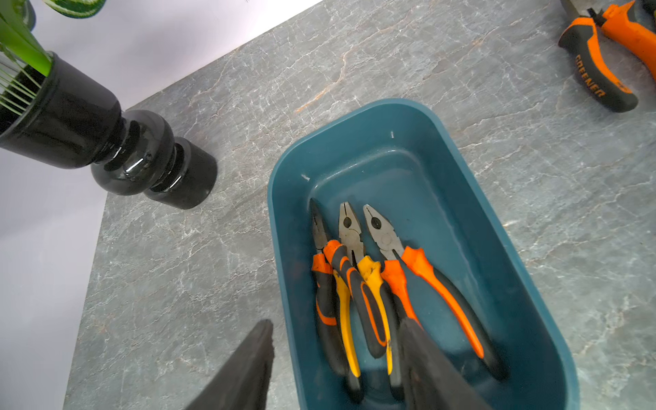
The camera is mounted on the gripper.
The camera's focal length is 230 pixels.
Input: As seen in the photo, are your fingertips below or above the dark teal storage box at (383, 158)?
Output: below
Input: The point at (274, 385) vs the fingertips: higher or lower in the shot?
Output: lower
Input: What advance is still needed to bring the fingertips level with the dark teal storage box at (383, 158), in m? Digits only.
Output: 0.193
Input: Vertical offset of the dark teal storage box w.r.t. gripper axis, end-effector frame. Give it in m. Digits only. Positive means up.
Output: +0.011
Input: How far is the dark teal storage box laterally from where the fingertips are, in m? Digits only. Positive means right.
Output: +0.060
